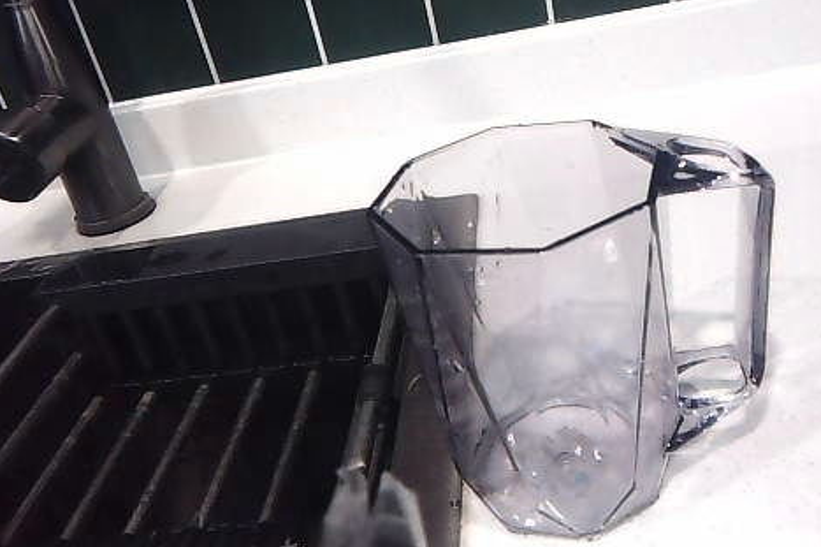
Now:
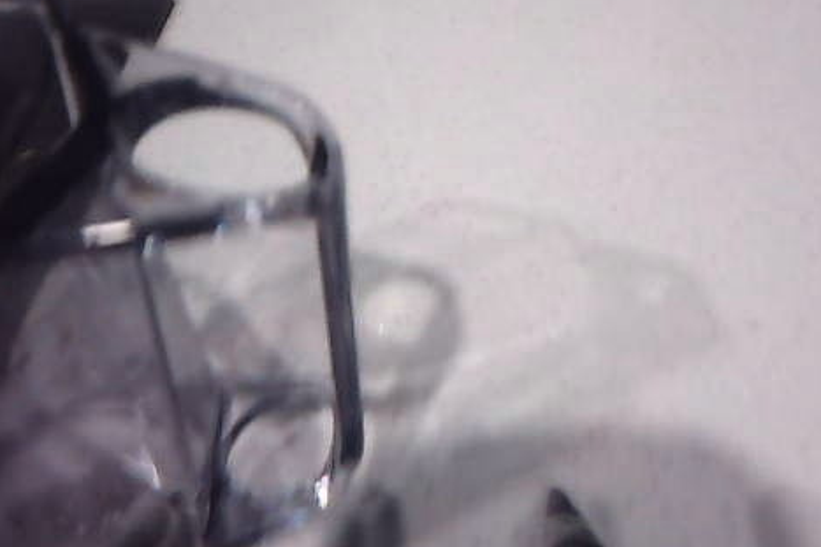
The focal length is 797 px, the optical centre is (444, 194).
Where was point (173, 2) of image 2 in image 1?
[478, 197]
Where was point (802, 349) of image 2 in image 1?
out of view
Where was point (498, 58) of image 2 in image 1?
[726, 198]
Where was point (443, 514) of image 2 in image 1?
[809, 429]
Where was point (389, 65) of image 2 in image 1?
hidden
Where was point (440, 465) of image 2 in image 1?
[795, 406]
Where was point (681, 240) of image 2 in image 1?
out of view
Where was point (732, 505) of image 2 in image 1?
out of view
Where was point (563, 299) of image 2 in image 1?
out of view
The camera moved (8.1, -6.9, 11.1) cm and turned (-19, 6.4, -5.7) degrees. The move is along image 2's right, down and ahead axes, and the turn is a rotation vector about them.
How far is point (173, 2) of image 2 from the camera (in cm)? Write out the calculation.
Match in image 1: (478, 197)
Lens distortion: small
With the camera's turn undone = (478, 197) rotated by (19, -6.4, 5.7) degrees = (401, -78)
Disparity in x = 401 - 173 = 228 px
Pixels from centre = 401 - 444 = -43 px
Depth = (focal length · move right - pixels from centre · move ahead) / disparity = (797 · 8.1 - (-43) · 11.1) / 228 = (6455.7 - (-477.3)) / 228 = 6933 / 228 = 30.4 cm
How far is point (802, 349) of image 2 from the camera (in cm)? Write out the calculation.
Match in image 1: out of view, so can't triangulate
Depth by eye ≈ 18.4 cm
